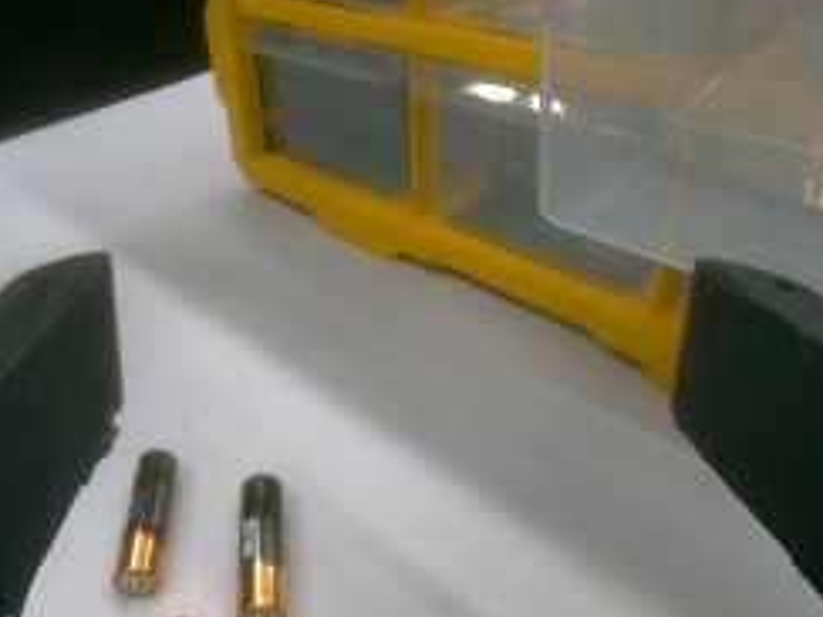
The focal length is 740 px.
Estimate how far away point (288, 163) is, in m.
0.422
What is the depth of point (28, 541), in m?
0.073
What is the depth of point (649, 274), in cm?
28.1
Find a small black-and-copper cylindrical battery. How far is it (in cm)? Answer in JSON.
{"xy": [150, 514], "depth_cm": 23.3}
